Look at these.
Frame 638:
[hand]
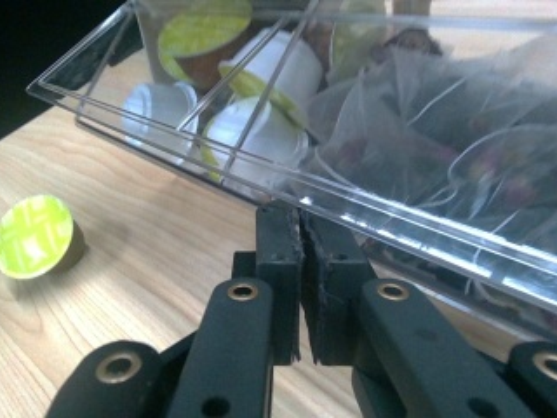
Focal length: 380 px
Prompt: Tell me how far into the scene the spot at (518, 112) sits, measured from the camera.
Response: Around 13.7 cm.

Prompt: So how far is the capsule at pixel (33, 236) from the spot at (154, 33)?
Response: Looks like 14.5 cm.

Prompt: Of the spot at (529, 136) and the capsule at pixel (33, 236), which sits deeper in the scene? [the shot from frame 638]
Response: The capsule at pixel (33, 236) is further.

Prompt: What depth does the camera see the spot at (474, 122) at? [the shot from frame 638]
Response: Roughly 14.1 cm.

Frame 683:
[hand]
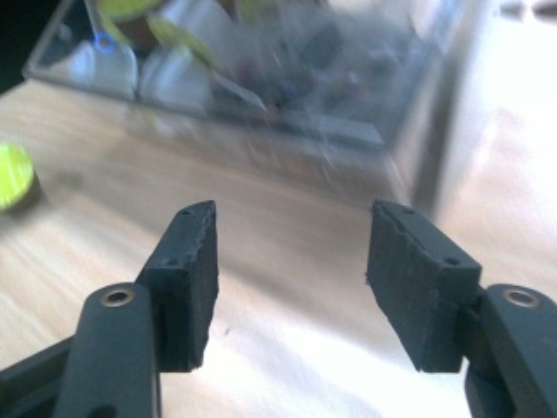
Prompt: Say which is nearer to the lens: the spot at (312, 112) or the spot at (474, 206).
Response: The spot at (312, 112), by the look of it.

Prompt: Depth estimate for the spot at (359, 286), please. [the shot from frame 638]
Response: About 7.8 cm from the camera.

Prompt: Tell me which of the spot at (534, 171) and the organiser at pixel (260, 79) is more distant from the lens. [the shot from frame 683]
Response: That would be the spot at (534, 171).

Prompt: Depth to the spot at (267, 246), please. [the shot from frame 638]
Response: Somewhere near 8.5 cm.

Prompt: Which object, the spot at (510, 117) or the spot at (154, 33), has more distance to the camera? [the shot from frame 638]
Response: That would be the spot at (154, 33).

